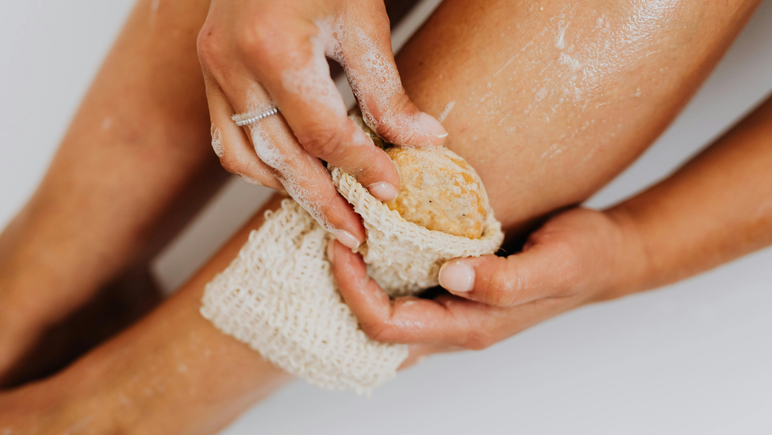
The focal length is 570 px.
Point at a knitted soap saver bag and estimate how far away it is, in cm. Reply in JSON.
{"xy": [312, 300], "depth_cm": 26.6}
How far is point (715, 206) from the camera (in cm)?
29.0
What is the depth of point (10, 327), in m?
0.332
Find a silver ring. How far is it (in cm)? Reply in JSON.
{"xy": [253, 116], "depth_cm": 20.8}
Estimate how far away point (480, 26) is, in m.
0.249
